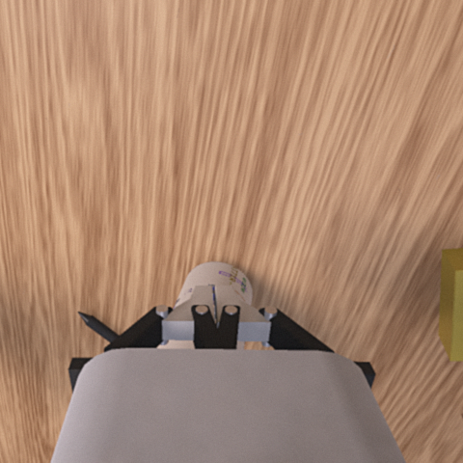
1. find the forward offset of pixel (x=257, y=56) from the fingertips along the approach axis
approx. 4.5 in
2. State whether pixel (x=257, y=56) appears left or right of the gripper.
right
